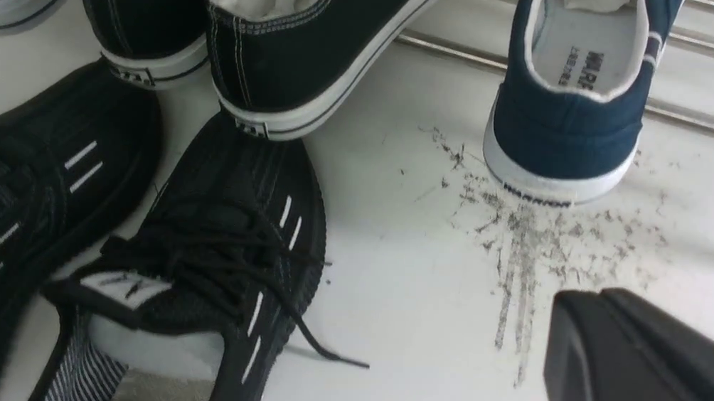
Estimate the distance between the camera and the spot at (208, 266). In inches, please. Just the number. Answer: 11.3
The spot at (581, 72) is how far from the camera, in inches? Just the number. Answer: 13.2
Which of the two, the spot at (180, 374) or the spot at (54, 49), is further from the camera? Answer: spot at (54, 49)
Less than 40 inches between the lens and the spot at (333, 189)? Answer: Yes.
Give me the range from the camera to the spot at (589, 146). In inches, please. Just the number. Answer: 11.0
Find the distance between the spot at (581, 72) and the spot at (589, 146). In inches, please. Just the number. Answer: 2.9
